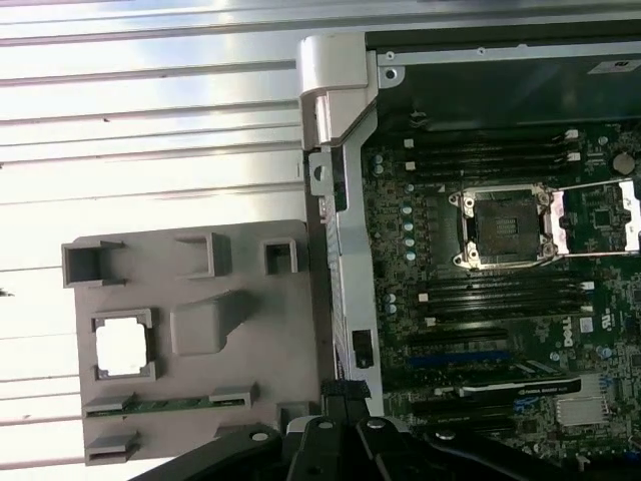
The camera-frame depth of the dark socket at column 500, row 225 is 36 cm.
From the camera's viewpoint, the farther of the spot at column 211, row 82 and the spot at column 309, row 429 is the spot at column 211, row 82.
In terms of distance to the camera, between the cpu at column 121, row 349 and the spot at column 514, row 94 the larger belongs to the cpu at column 121, row 349.
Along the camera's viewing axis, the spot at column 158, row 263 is 36 cm out.
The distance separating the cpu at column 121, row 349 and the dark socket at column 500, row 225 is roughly 36 cm.
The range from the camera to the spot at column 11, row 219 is 37 cm.
